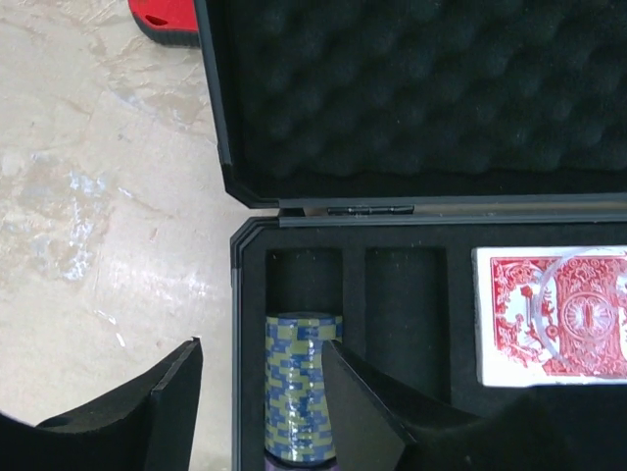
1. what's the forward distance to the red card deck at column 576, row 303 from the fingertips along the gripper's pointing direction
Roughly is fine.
4 centimeters
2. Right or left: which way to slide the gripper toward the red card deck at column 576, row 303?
right
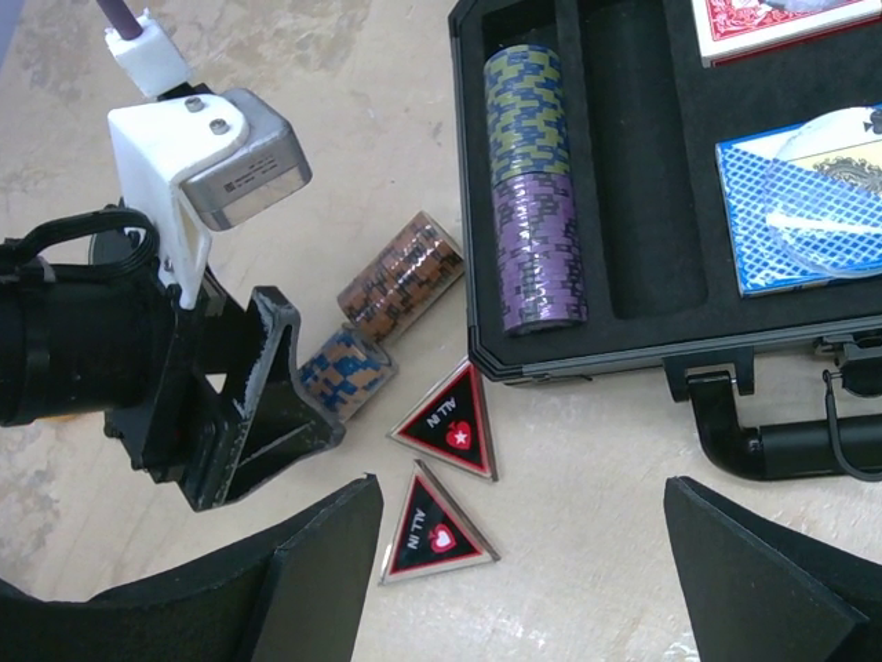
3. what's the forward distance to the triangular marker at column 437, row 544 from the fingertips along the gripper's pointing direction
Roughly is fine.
8 centimeters
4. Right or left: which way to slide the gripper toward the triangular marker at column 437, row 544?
left
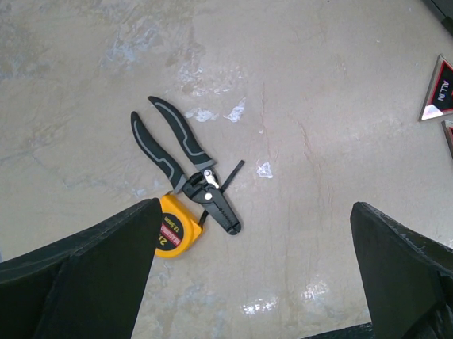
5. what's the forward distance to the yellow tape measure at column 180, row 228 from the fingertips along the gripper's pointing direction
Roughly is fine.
10 centimeters
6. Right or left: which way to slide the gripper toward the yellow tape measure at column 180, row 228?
left
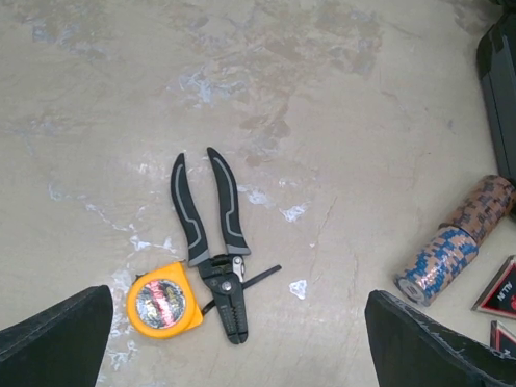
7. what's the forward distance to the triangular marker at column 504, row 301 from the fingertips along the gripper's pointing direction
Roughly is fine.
15 centimeters
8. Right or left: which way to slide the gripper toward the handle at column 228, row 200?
left
